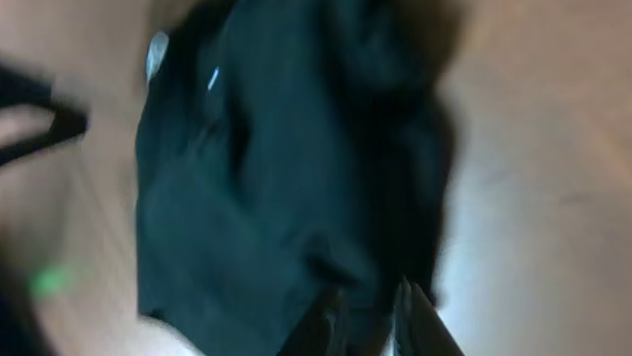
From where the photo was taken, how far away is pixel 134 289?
352mm

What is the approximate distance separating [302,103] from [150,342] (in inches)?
8.85

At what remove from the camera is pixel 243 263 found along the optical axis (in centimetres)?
24.9

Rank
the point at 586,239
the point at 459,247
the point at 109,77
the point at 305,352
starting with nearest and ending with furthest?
the point at 305,352
the point at 586,239
the point at 459,247
the point at 109,77

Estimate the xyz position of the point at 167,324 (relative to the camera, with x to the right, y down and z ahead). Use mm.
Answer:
(-88, 88, 303)

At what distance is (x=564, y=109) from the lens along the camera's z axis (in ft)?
0.697

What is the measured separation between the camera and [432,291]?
25.0 centimetres

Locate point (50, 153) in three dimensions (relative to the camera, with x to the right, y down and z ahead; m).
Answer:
(-0.202, -0.020, 0.384)

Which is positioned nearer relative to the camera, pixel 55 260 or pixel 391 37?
pixel 391 37

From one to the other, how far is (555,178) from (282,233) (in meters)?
0.134

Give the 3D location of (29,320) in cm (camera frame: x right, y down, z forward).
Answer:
(-22.5, 11.2, 40.8)

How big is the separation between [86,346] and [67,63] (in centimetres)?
21.2

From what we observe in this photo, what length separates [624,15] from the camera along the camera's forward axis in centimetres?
19.7

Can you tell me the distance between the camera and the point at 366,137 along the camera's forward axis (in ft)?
0.720

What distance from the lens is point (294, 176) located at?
22.3cm

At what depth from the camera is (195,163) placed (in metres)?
0.257

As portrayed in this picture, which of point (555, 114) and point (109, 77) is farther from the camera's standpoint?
point (109, 77)

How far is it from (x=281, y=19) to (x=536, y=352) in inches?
8.05

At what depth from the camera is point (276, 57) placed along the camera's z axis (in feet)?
0.728

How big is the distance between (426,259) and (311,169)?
0.081 m

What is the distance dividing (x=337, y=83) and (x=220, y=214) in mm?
92

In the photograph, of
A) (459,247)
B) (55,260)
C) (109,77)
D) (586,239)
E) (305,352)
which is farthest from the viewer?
(55,260)

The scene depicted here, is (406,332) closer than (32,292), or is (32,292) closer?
(406,332)
